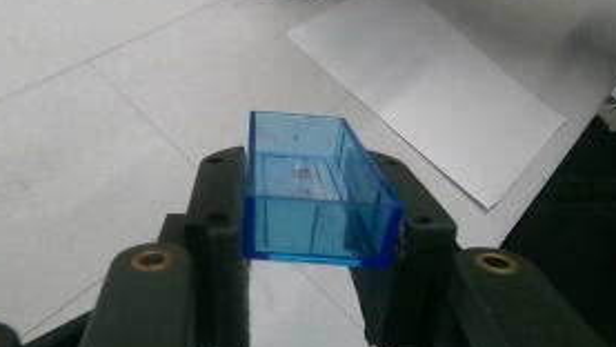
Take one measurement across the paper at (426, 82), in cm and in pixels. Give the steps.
True size: about 14.5 cm
Edge pixels: (336, 7), (526, 165)
Size in pixels = sqrt((526 - 336)^2 + (165 - 7)^2) = 247 px
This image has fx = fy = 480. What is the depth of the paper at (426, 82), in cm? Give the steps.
Depth = focal length * true size / size in pixels = 480 * 14.5 / 247 = 28.2 cm
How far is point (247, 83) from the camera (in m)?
0.246
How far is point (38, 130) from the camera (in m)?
0.203
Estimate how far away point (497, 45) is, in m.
0.317
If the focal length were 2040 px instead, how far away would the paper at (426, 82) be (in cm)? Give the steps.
Depth = focal length * true size / size in pixels = 2040 * 14.5 / 247 = 119.8 cm
